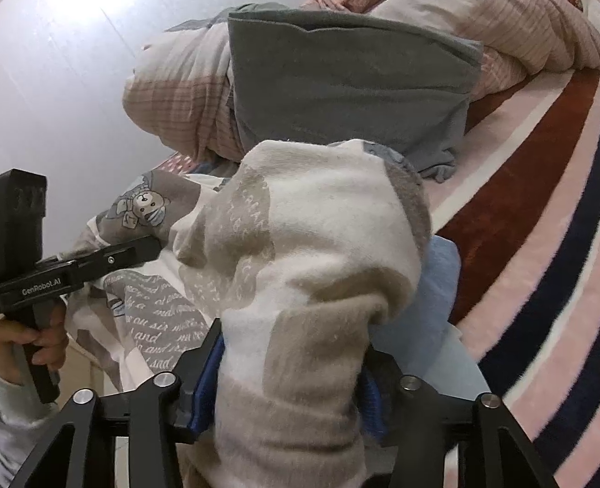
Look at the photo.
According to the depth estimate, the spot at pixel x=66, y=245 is 1782 millimeters from the camera.
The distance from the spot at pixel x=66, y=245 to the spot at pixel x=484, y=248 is 2627 millimeters.
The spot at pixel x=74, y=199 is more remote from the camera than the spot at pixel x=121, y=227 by 1494 millimeters.
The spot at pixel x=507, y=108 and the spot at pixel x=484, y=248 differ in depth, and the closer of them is the spot at pixel x=484, y=248.
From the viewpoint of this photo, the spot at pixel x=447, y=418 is 62 millimeters away.
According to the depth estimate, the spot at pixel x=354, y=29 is 213 millimeters from the camera.
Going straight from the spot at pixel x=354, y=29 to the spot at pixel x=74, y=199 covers 2326 millimeters.
